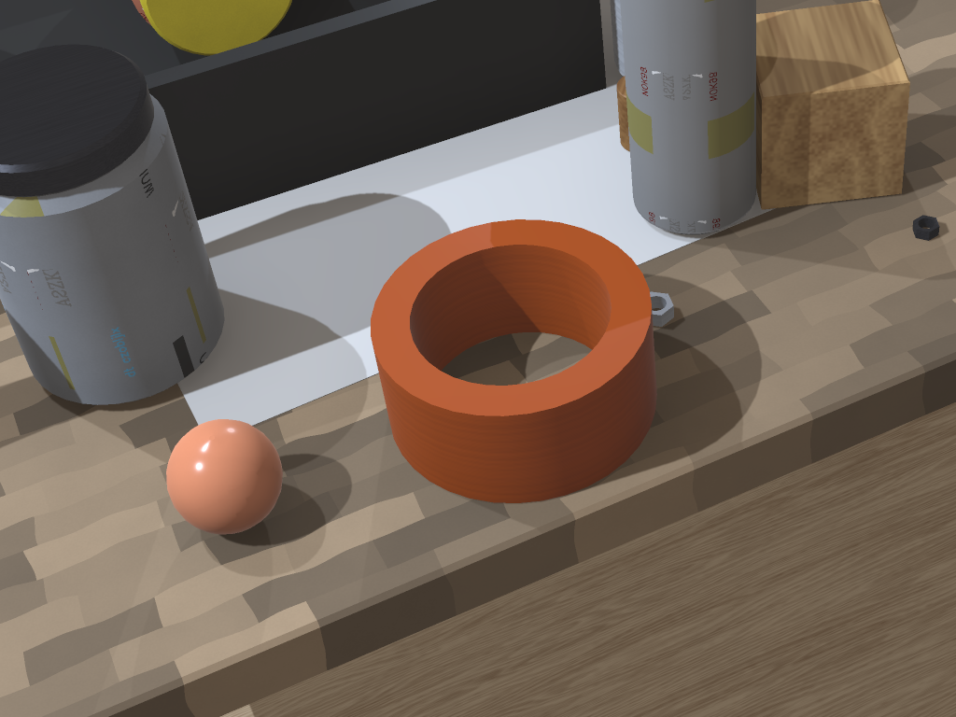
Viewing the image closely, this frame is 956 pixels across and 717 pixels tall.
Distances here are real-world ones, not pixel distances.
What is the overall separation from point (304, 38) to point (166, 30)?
12.0 centimetres

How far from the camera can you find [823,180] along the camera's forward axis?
0.73 m

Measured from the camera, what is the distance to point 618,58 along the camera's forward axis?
809mm

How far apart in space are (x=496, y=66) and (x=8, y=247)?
25.0cm

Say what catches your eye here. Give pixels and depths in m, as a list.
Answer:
- ball (224, 476): 0.620 m

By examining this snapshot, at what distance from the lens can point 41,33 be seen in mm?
901

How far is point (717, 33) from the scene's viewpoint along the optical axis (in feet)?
2.17

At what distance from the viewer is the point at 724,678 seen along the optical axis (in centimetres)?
131.5

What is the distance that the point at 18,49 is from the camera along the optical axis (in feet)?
2.93

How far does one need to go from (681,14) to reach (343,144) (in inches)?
7.58

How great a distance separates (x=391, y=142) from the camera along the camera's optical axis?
79.2 centimetres

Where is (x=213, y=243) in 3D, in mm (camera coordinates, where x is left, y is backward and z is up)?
(118, -770, 51)

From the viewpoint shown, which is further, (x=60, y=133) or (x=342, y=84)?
(x=342, y=84)

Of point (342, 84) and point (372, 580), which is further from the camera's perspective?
point (342, 84)

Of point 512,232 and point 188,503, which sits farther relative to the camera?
point 512,232

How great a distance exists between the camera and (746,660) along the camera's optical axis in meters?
1.32

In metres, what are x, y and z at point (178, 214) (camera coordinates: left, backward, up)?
(0.116, -0.667, 0.056)

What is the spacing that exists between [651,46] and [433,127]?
0.15m
